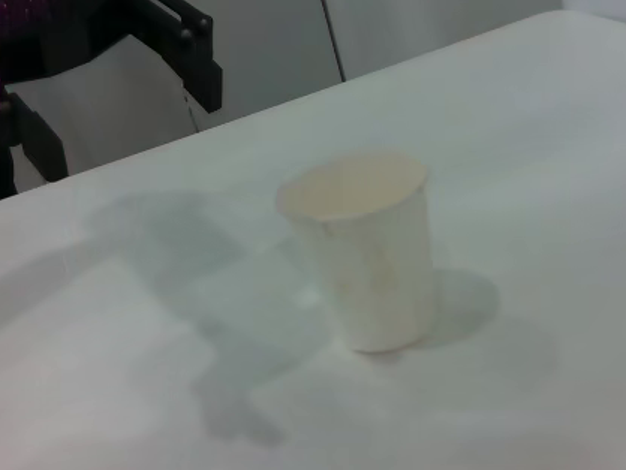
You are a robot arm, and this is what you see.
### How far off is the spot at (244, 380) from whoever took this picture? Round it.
approximately 45 centimetres

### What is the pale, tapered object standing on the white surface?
It is a cup, which appears to be a disposable one.

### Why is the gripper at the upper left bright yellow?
It is not yellow; it is mostly black.

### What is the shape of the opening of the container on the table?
The opening of the container is round.

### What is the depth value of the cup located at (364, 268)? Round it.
approximately 40 centimetres

